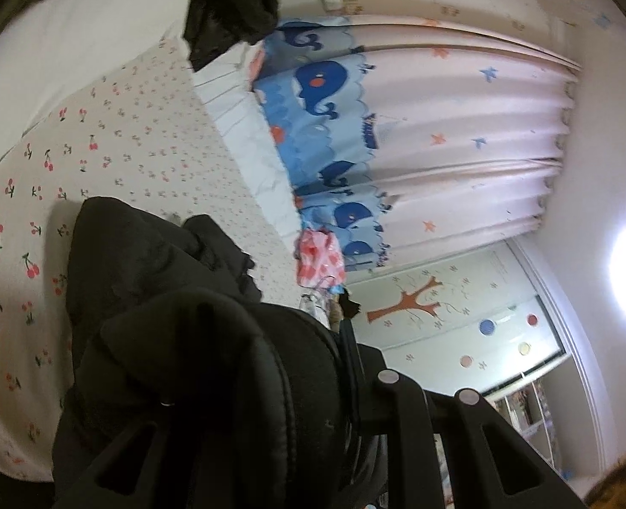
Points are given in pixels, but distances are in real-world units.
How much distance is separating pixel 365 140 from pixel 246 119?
641mm

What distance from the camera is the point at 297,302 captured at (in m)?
1.009

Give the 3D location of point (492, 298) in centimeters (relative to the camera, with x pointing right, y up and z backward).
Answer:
(147.5, -34.7, -177.6)

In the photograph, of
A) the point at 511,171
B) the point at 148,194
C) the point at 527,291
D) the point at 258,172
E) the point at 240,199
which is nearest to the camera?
the point at 148,194

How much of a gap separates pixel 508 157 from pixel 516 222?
70.7 cm

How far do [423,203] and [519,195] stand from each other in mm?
895

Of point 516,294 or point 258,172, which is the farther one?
point 516,294

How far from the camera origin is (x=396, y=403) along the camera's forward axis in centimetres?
6.8

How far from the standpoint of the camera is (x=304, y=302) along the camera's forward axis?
3.813ft

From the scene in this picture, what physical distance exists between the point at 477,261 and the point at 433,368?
1.035 m

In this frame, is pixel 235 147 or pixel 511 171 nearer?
pixel 235 147

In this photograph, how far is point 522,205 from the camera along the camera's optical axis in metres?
1.571

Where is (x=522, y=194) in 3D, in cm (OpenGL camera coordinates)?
(157.8, 46.9, -148.1)

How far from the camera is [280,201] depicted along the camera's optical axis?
101.2 centimetres

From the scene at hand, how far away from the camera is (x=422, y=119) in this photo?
1.104 metres

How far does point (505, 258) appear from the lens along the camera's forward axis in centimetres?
193.1

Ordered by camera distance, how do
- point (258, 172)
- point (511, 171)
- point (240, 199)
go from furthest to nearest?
1. point (511, 171)
2. point (258, 172)
3. point (240, 199)

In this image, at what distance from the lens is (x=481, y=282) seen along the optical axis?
188.4 centimetres

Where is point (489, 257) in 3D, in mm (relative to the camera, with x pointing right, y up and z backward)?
(1581, -15, -1984)

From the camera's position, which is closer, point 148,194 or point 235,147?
point 148,194

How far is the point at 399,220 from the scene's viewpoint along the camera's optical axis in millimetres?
1562

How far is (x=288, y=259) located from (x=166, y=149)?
723mm

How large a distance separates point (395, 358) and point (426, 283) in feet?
2.208
